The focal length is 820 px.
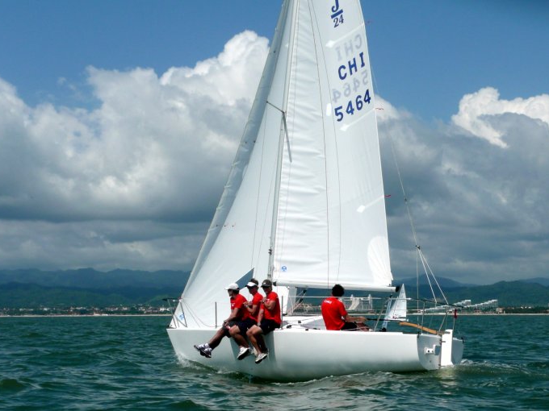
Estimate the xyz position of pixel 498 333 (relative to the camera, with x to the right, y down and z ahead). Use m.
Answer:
(12.91, 7.37, 46.59)

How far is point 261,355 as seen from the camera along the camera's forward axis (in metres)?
16.7

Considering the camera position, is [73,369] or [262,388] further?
[73,369]

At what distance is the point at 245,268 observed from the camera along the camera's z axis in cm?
1985

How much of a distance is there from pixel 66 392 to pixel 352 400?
6.05m

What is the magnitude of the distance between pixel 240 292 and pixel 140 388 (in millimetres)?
3851

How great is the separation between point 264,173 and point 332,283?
3.40m

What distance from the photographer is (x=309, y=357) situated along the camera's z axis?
16.5 meters

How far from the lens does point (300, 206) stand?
19053mm

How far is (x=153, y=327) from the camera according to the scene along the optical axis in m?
61.2

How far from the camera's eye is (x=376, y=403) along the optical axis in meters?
14.3

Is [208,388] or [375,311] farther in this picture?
[375,311]

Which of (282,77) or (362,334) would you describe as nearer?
(362,334)

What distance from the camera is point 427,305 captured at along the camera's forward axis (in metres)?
19.7

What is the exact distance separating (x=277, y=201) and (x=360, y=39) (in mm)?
4446

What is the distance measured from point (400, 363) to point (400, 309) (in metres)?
14.4

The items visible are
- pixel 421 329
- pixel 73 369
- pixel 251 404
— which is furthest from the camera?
pixel 73 369

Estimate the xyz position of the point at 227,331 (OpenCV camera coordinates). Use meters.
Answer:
(-1.01, 2.70, 17.47)

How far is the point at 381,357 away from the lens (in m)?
16.5

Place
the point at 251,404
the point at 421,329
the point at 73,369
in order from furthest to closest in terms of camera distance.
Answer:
the point at 73,369
the point at 421,329
the point at 251,404

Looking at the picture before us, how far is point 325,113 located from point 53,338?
22136 millimetres

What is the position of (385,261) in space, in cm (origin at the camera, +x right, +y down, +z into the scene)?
(265, 134, 1937)

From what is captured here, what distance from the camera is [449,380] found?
16.9m
